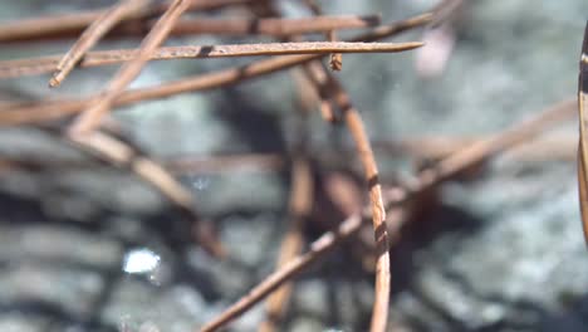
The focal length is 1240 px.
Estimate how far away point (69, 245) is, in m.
0.09
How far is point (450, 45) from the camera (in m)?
0.10
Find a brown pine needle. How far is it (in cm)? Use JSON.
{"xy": [146, 174], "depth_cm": 8.9}
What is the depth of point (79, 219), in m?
0.09
